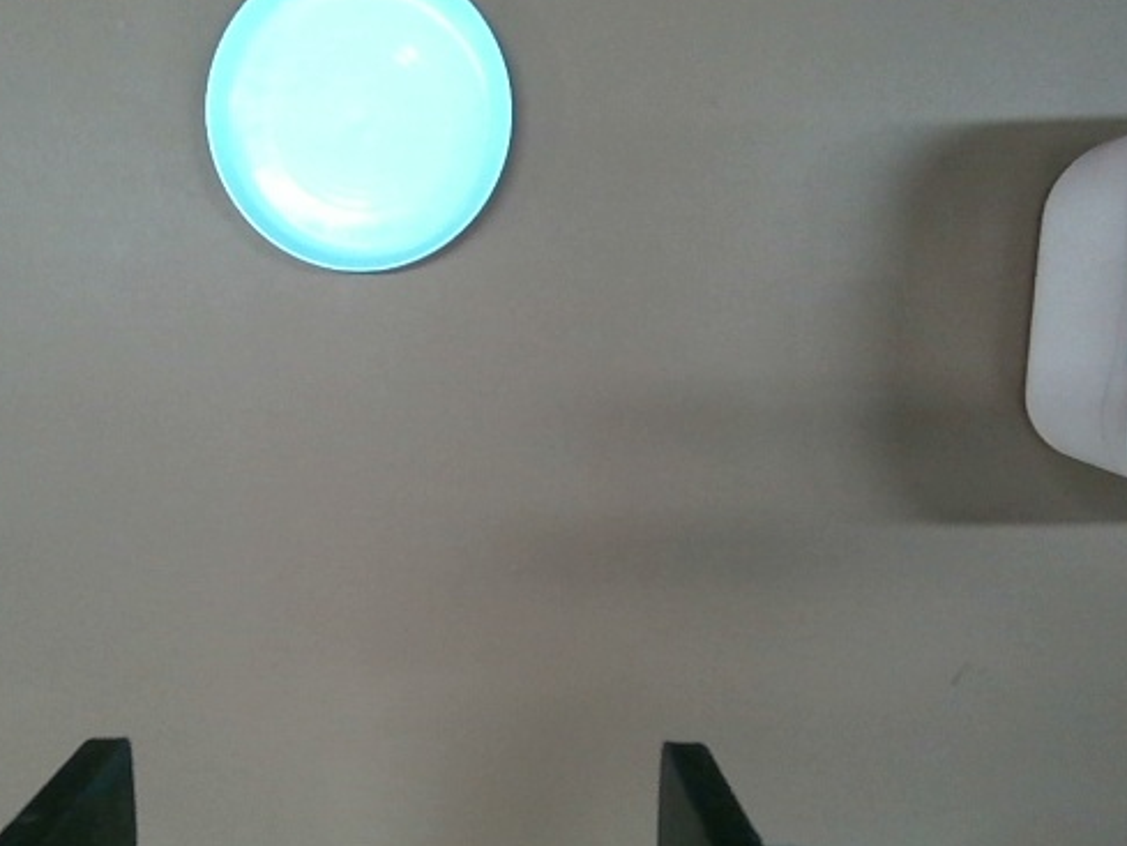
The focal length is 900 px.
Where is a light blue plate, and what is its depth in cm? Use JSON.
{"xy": [360, 111], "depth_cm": 54.8}
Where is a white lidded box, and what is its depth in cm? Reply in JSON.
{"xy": [1100, 330], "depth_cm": 48.2}
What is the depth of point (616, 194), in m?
0.559
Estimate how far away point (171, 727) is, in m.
0.629
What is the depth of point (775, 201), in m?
0.558
